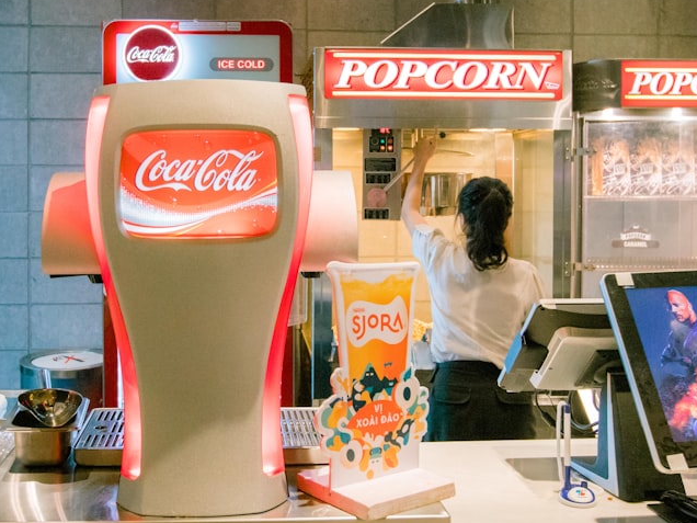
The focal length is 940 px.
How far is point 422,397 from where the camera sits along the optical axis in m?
1.32

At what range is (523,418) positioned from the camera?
3108 mm

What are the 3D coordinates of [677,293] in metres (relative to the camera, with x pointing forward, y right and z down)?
(1.48, 0.52, 0.05)

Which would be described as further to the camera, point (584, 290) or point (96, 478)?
point (584, 290)

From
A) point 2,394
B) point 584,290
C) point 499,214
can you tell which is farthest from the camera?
point 584,290

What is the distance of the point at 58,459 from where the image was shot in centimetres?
140

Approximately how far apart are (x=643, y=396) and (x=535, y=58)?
2.76 metres

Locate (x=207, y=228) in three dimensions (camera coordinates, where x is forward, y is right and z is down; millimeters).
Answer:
(1189, -179, -42)

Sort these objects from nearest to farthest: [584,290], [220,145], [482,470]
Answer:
[220,145]
[482,470]
[584,290]

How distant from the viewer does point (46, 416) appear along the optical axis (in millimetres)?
1429

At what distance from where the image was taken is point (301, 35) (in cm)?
473

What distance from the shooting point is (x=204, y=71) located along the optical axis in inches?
132

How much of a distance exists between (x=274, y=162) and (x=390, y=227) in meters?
3.25

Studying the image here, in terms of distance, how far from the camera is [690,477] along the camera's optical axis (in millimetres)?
1814

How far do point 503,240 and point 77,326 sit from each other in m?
2.46

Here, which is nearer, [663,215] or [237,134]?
[237,134]

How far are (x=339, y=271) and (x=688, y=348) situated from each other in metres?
0.58

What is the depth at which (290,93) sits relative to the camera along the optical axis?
4.04 feet

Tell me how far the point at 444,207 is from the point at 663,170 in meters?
1.03

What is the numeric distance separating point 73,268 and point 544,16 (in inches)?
163

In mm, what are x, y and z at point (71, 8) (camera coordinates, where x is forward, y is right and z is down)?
(4640, -1371, -1254)

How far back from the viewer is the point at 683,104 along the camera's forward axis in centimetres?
409

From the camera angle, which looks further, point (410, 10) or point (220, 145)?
point (410, 10)
